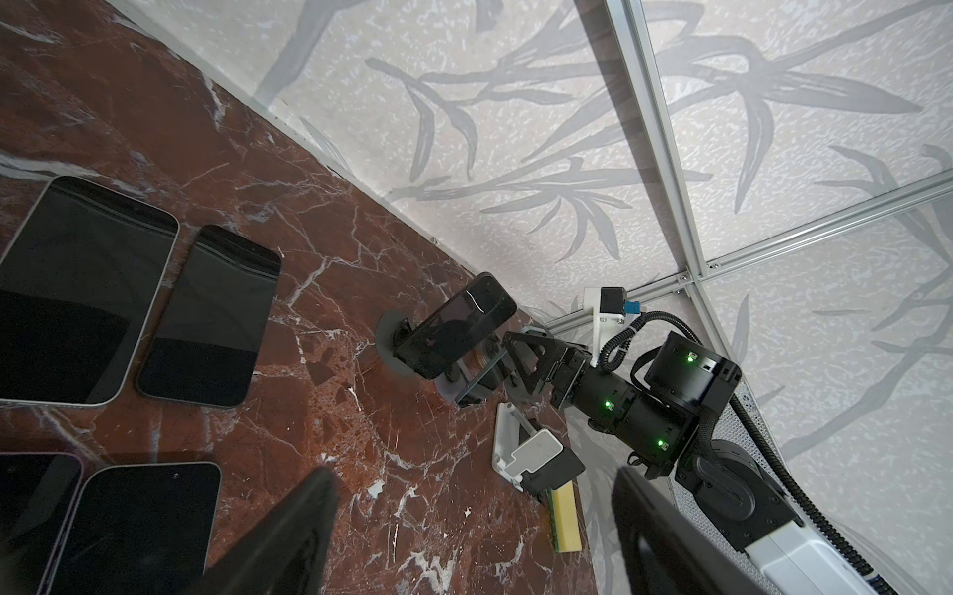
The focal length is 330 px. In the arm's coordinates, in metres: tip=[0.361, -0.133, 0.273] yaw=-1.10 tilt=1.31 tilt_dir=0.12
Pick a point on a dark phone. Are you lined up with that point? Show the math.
Dark phone: at (140, 527)
Spot straight below the gripper: (152, 544)
Gap right in the image ≈ -0.010 m
Gap up in the image ≈ 0.007 m
Image right, in the arm's axes = (cos(yaw), sin(yaw)) = (cos(-1.10), sin(-1.10)) = (0.454, -0.891)
Image up, in the arm's axes = (-sin(yaw), cos(yaw)) = (0.891, 0.454)
Move = gap right × image right + gap up × image up = -0.010 × (0.454, -0.891) + 0.007 × (0.891, 0.454) = (0.002, 0.012) m
Target = tip + move = (0.361, -0.133) + (0.002, 0.012) = (0.363, -0.121) m
Distance to move = √(0.002² + 0.012²) = 0.012 m
Lined up (within 0.02 m)? 0.012 < 0.02, so yes
